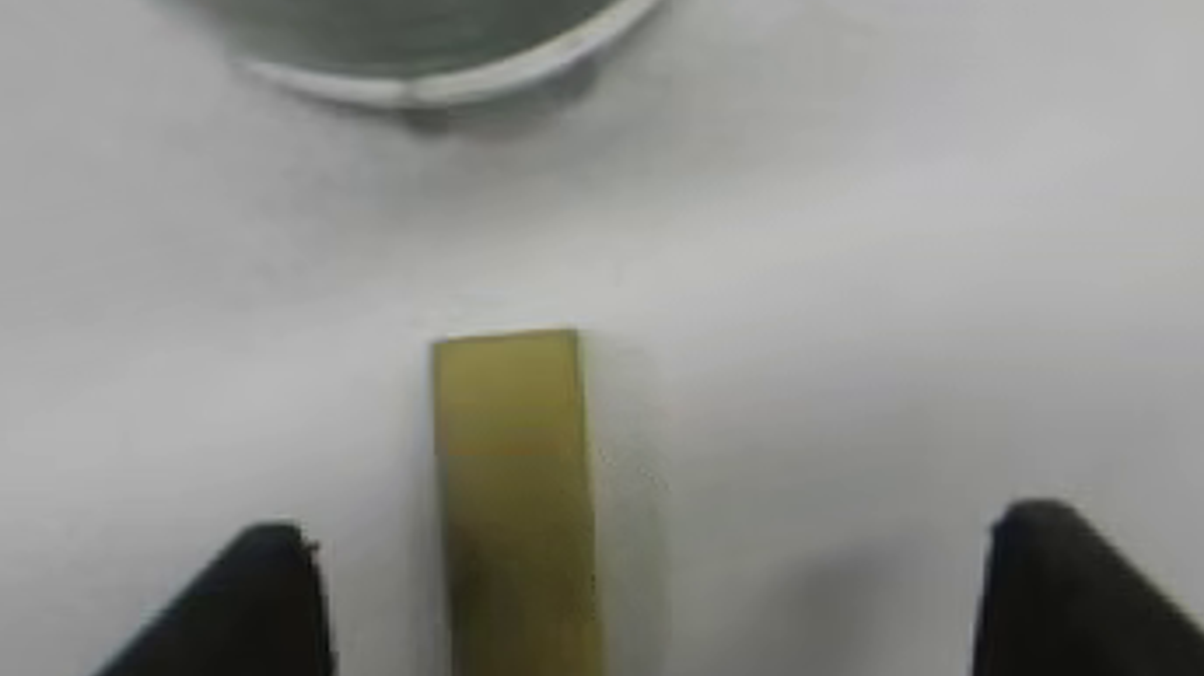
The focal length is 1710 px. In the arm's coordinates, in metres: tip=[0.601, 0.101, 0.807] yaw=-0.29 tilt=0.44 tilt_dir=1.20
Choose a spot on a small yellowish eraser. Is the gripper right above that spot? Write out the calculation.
Small yellowish eraser: pixel (505, 394)
Where the gripper would land: (645, 575)
Error right in the picture ≈ -0.012 m
Error up in the picture ≈ 0.017 m
Picture right, in the arm's axes = (cos(yaw), sin(yaw)) = (cos(-0.29), sin(-0.29)) = (0.958, -0.286)
Picture up, in the arm's axes = (-sin(yaw), cos(yaw)) = (0.286, 0.958)
Move = error right × picture right + error up × picture up = -0.012 × (0.958, -0.286) + 0.017 × (0.286, 0.958) = (-0.007, 0.020) m
Target = tip + move = (0.601, 0.101) + (-0.007, 0.020) = (0.594, 0.121) m
Length of the move = √((-0.007)² + 0.020²) = 0.021 m
Lined up (within 0.02 m)? 0.021 ≥ 0.02, so no
